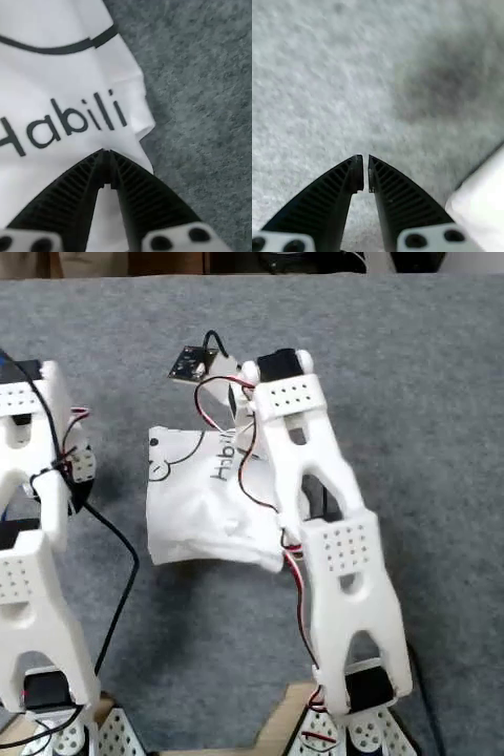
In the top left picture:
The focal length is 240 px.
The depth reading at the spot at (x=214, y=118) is 14.2 centimeters.
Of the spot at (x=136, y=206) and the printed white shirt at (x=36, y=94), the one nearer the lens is the spot at (x=136, y=206).
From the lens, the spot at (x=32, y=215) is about 8.6 centimeters away.
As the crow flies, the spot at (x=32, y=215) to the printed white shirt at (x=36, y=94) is 6.3 centimeters.
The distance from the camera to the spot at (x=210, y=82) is 13.4 centimeters.
